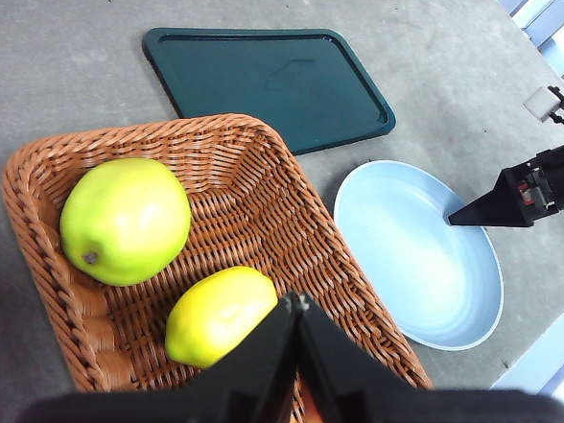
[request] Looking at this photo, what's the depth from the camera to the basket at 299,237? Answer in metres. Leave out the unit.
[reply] 0.343
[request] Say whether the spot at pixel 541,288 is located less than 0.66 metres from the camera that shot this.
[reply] Yes.
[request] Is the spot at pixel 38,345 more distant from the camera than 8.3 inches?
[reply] Yes.
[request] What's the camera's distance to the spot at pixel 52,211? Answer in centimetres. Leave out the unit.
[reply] 27.1
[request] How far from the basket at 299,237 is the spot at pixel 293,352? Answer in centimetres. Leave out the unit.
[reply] 23.4
